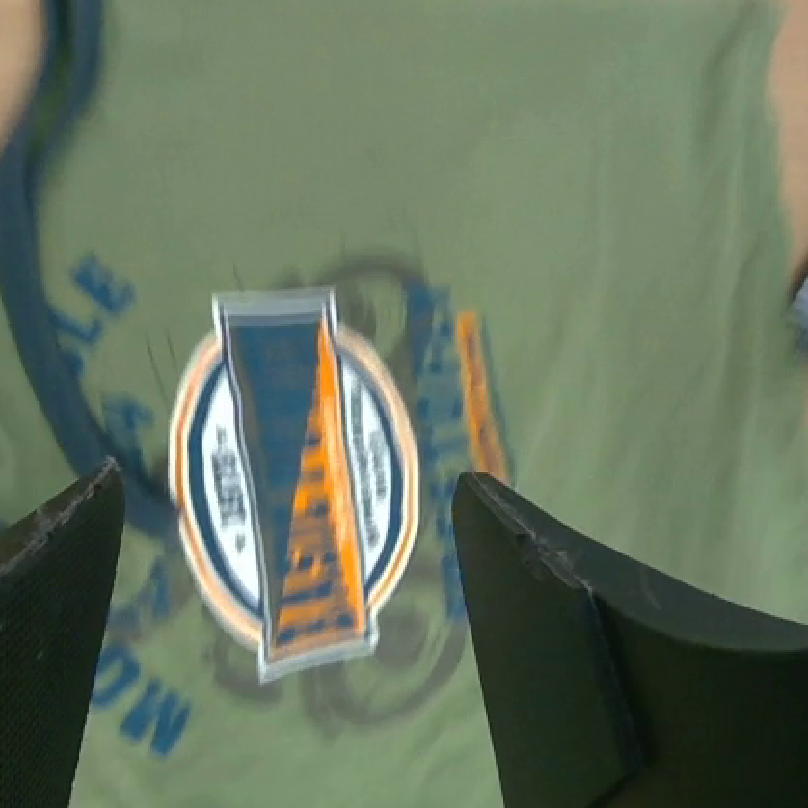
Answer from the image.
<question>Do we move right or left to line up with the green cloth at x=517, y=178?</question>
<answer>right</answer>
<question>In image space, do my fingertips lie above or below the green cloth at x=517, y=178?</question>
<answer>below</answer>
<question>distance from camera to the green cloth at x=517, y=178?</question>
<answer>~42.5 centimetres</answer>
